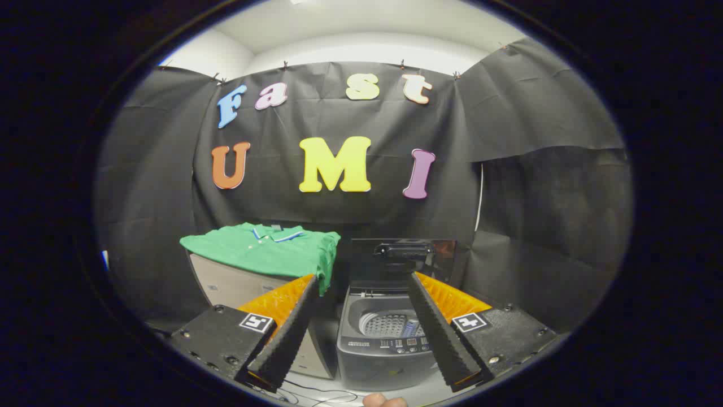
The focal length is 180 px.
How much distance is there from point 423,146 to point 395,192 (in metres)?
0.33

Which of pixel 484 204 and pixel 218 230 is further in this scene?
pixel 484 204

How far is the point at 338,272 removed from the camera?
3.391ft

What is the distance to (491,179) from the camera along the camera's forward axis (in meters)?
0.77

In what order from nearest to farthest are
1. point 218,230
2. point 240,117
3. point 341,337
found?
point 341,337
point 218,230
point 240,117

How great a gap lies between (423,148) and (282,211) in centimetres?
85.2

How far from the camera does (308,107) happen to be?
2.690 feet

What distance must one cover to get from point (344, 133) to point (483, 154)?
71.7 cm

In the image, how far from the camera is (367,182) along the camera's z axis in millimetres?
904

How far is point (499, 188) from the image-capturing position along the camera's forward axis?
71.9 cm

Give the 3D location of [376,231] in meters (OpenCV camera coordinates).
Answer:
(0.054, 0.162, 0.993)

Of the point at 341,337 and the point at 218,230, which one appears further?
the point at 218,230

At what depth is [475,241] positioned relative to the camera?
0.83 meters

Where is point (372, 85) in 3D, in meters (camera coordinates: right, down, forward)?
(0.033, -0.785, 0.811)

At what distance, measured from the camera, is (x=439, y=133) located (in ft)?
2.89

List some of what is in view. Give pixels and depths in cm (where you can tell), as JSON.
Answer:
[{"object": "small grey top-loading washing machine", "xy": [379, 350]}, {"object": "folded green polo shirt", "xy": [266, 249], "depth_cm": 39.4}, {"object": "pale box", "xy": [226, 286]}, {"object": "perforated drum", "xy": [384, 323], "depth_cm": 43.9}]

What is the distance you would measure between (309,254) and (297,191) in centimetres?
58.7

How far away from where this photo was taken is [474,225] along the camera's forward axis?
859mm
